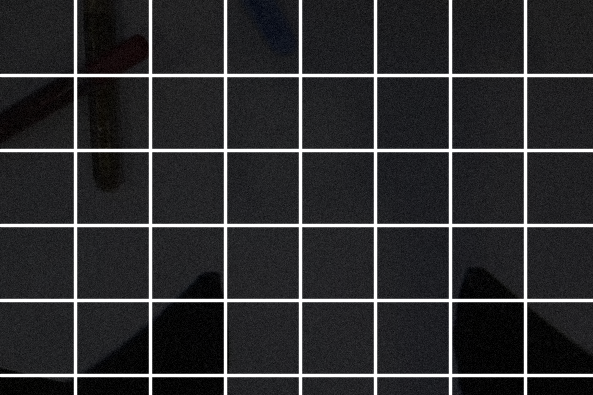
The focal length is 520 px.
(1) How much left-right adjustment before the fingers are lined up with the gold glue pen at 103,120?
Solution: 12.7 centimeters to the left
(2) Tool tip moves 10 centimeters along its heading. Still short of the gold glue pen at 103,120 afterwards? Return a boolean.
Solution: true
